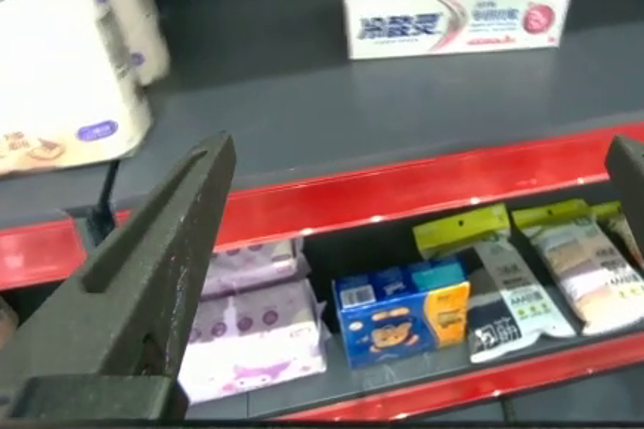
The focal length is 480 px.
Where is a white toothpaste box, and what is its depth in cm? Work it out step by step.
Location: (457, 12)
Edges: (345, 19), (569, 5)
Size in the image = √((569 - 345)² + (19 - 5)²) = 224 px
Actual size ≈ 19.7 cm
Depth = focal length × actual size / size in the image = 480 × 19.7 / 224 = 42.2 cm
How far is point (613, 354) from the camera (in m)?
0.693
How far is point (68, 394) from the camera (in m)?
0.063
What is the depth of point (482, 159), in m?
0.347
